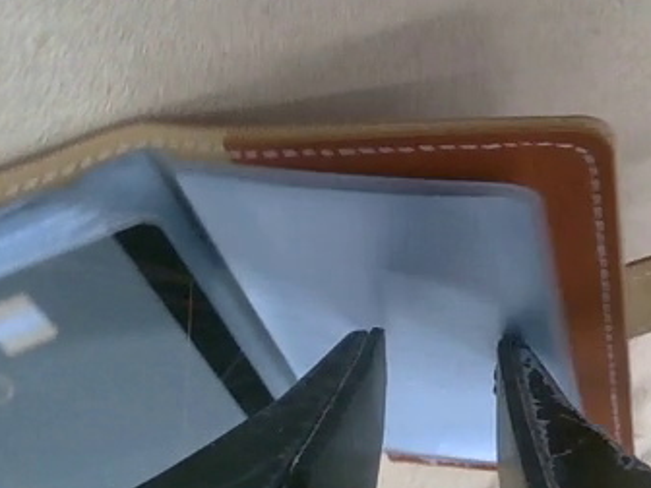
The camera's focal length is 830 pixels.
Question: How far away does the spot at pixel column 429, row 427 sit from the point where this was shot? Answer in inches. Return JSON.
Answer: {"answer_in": 6.9}

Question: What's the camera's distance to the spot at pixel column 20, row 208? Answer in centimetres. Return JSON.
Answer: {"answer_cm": 14.0}

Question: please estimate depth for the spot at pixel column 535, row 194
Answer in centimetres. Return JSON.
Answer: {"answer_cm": 12.1}

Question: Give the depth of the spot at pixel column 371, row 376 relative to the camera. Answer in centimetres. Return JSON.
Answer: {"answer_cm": 13.0}

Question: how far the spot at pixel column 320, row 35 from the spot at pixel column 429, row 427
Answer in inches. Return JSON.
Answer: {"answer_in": 3.3}

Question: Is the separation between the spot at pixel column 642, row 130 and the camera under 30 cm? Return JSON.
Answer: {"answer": true}

